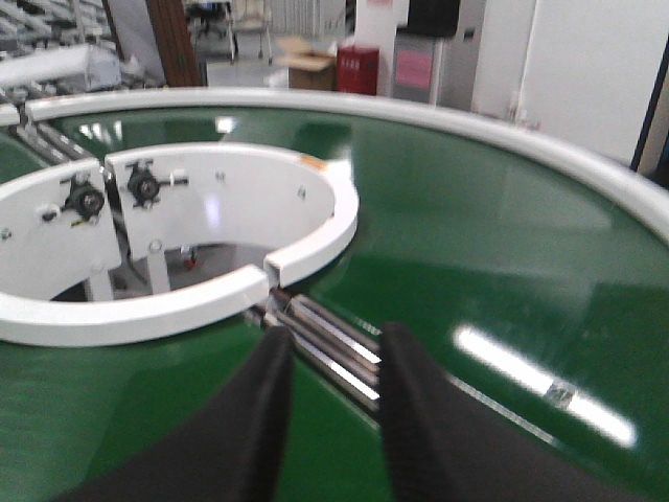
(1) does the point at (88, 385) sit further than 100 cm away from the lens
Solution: no
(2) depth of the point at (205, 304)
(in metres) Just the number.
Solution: 0.605
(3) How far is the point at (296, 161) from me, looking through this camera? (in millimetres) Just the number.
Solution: 1032
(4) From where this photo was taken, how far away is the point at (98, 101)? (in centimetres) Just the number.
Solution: 146.4
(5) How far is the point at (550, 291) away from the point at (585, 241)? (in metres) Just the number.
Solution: 0.180
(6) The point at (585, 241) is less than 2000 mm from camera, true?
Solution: yes
